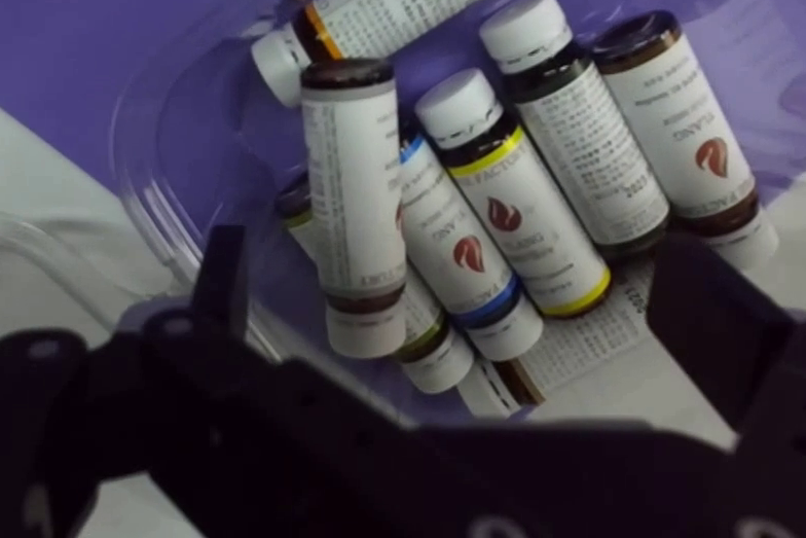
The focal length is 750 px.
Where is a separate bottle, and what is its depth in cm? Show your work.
Pixel: (557, 92)
Edge pixels: (508, 5), (647, 250)
Apparent span = √((647 - 508)² + (250 - 5)²) = 282 px
Actual span ≈ 8.1 cm
Depth = focal length · actual span / apparent span = 750 · 8.1 / 282 = 21.5 cm
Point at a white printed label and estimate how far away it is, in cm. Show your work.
Pixel: (580, 133)
Edge pixels: (558, 181), (634, 140)
Apparent span = √((634 - 558)² + (181 - 140)²) = 86 px
Actual span ≈ 2.3 cm
Depth = focal length · actual span / apparent span = 750 · 2.3 / 86 = 20.1 cm
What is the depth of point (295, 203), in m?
0.220
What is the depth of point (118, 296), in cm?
25.6
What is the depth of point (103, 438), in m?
0.113
